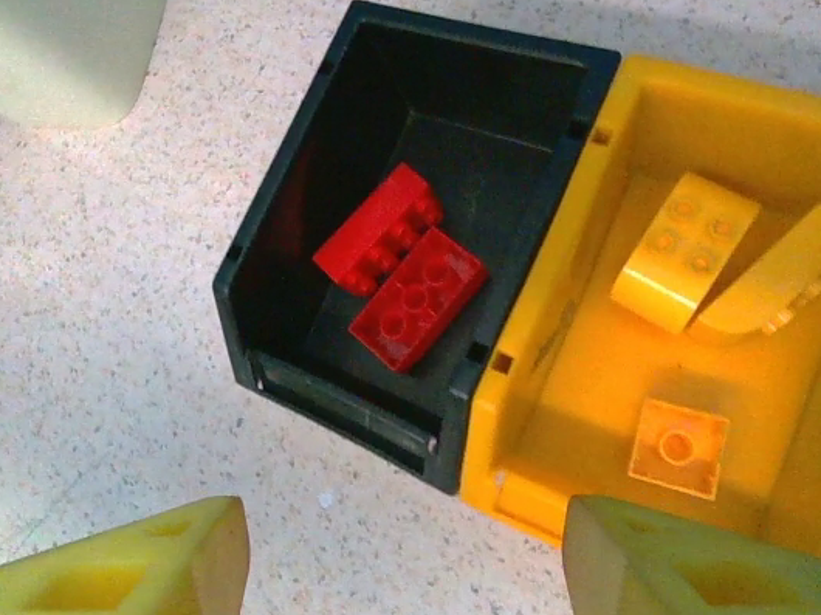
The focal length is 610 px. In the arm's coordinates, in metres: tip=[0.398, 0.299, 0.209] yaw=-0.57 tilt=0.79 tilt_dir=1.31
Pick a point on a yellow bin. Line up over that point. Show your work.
Yellow bin: at (801, 395)
Spot straight below the gripper: (519, 499)
Offset right in the image ≈ 0.111 m
Offset up in the image ≈ 0.039 m
Image right, in the arm's axes = (cos(yaw), sin(yaw)) = (cos(-0.57), sin(-0.57)) = (0.842, -0.540)
Image up, in the arm's axes = (-sin(yaw), cos(yaw)) = (0.540, 0.842)
Move = offset right · image right + offset up · image up = 0.111 · (0.842, -0.540) + 0.039 · (0.540, 0.842) = (0.115, -0.027) m
Target = tip + move = (0.398, 0.299) + (0.115, -0.027) = (0.513, 0.272) m
Distance to move = √(0.115² + (-0.027)²) = 0.118 m
Lined up to begin with (within 0.02 m)? 0.118 ≥ 0.02, so no
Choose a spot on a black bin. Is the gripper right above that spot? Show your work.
Black bin: at (484, 109)
Spot straight below the gripper: (519, 499)
Offset right in the image ≈ -0.007 m
Offset up in the image ≈ 0.180 m
Image right, in the arm's axes = (cos(yaw), sin(yaw)) = (cos(-0.57), sin(-0.57)) = (0.842, -0.540)
Image up, in the arm's axes = (-sin(yaw), cos(yaw)) = (0.540, 0.842)
Move = offset right · image right + offset up · image up = -0.007 · (0.842, -0.540) + 0.180 · (0.540, 0.842) = (0.091, 0.155) m
Target = tip + move = (0.398, 0.299) + (0.091, 0.155) = (0.489, 0.454) m
Distance to move = √(0.091² + 0.155²) = 0.180 m
Lined up (within 0.02 m)? 0.180 ≥ 0.02, so no
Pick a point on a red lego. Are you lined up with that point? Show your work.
Red lego: at (440, 276)
Spot straight below the gripper: (519, 499)
Offset right in the image ≈ -0.033 m
Offset up in the image ≈ 0.100 m
Image right, in the arm's axes = (cos(yaw), sin(yaw)) = (cos(-0.57), sin(-0.57)) = (0.842, -0.540)
Image up, in the arm's axes = (-sin(yaw), cos(yaw)) = (0.540, 0.842)
Move = offset right · image right + offset up · image up = -0.033 · (0.842, -0.540) + 0.100 · (0.540, 0.842) = (0.026, 0.102) m
Target = tip + move = (0.398, 0.299) + (0.026, 0.102) = (0.424, 0.401) m
Distance to move = √(0.026² + 0.102²) = 0.105 m
Lined up (within 0.02 m)? 0.105 ≥ 0.02, so no
